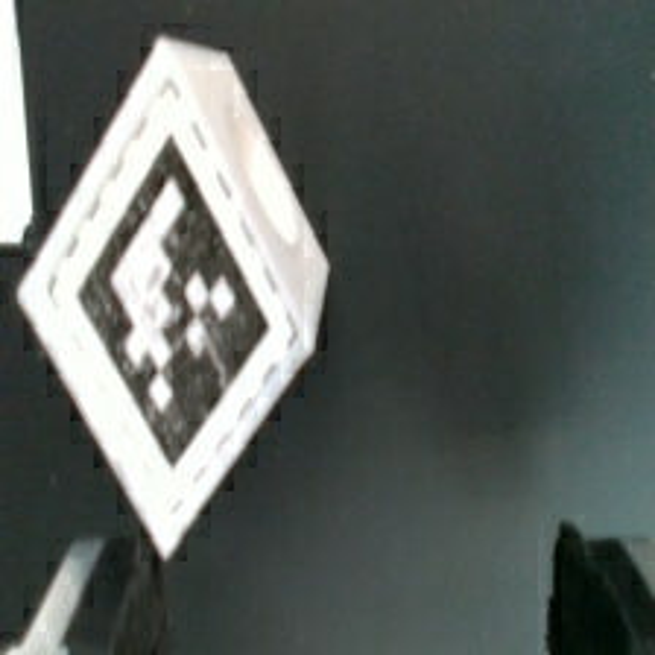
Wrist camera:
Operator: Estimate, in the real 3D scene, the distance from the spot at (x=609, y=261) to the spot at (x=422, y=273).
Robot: 36 mm
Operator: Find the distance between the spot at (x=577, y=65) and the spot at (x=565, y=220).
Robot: 16 mm
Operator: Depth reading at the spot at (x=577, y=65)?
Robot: 86 mm
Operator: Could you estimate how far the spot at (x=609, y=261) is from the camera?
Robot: 90 mm
